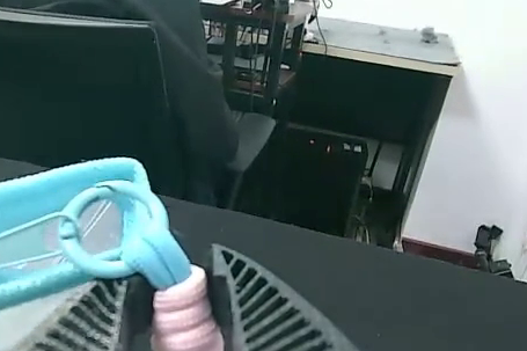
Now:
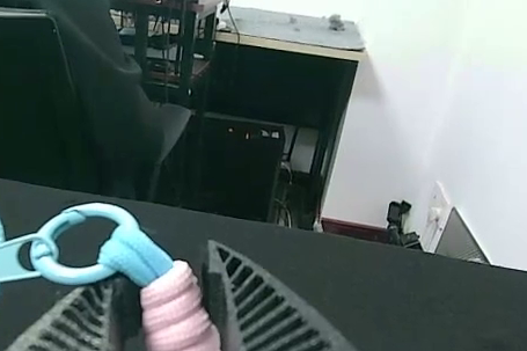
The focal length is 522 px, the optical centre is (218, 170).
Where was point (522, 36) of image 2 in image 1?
out of view
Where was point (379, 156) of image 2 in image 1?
[469, 177]
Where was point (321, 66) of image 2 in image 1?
[410, 80]
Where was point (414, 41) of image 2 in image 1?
[514, 56]
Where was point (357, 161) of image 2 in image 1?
[444, 181]
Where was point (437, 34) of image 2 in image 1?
out of view
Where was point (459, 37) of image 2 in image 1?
out of view
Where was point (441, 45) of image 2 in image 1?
out of view
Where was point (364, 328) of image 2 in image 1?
out of view
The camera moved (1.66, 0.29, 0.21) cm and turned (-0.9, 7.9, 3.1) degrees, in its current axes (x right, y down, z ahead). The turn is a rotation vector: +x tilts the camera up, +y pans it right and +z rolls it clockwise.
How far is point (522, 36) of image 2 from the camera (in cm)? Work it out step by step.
In image 1: out of view, so can't triangulate
Depth by eye ≈ 110.4 cm
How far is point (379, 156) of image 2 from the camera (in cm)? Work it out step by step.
In image 1: (469, 177)
Lens distortion: small
Without the rotation = (469, 177) rotated by (0.9, -7.9, -3.1) degrees = (385, 158)
Disparity in x = 385 - 379 = 6 px, too small to triangulate
Depth by eye ≈ 168.3 cm
